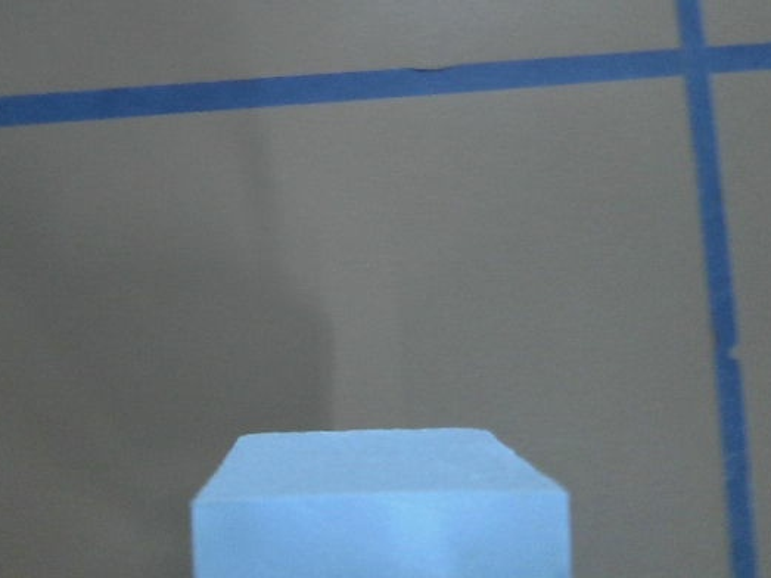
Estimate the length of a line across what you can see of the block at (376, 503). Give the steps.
True size ≈ 6.1 cm
Edge pixels: (192, 503), (568, 503)
Apparent size = 568 - 192 = 376 px
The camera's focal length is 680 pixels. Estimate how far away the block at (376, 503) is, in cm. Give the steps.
Distance = focal length × true size / apparent size = 680 × 6.1 / 376 = 11.0 cm
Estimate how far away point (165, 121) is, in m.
0.224
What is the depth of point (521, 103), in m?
0.234
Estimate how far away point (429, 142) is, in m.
0.230
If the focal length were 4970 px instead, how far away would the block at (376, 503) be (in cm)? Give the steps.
Distance = focal length × true size / apparent size = 4970 × 6.1 / 376 = 80.6 cm
